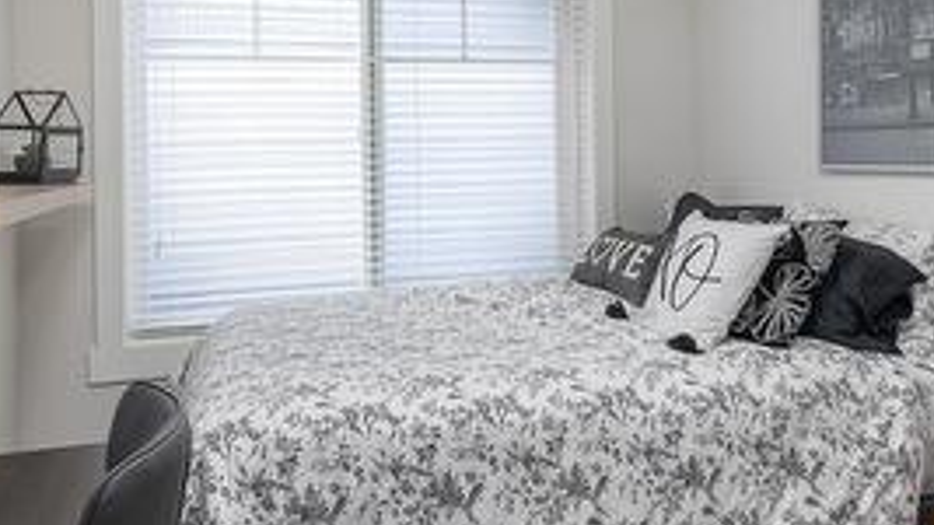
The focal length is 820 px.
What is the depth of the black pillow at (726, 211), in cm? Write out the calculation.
Edges: (670, 215), (784, 208)
Actual size: about 37.8 cm
Apparent size = sqrt((784 - 670)^2 + (215 - 208)^2) = 114 px
Distance = focal length * actual size / apparent size = 820 * 37.8 / 114 = 271.9 cm
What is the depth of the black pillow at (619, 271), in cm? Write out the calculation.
Edges: (583, 251), (653, 279)
Actual size: about 25.7 cm
Apparent size = sqrt((653 - 583)^2 + (279 - 251)^2) = 75 px
Distance = focal length * actual size / apparent size = 820 * 25.7 / 75 = 281.0 cm
